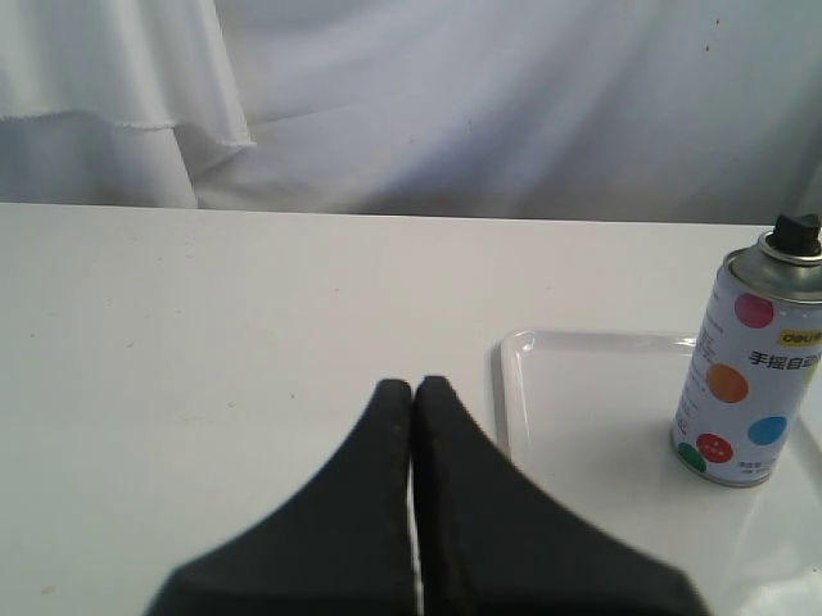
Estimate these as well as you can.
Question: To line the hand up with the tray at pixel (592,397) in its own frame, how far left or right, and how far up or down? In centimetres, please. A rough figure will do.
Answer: 13 centimetres to the right and 16 centimetres down

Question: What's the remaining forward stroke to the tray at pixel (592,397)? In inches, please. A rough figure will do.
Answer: 11 inches

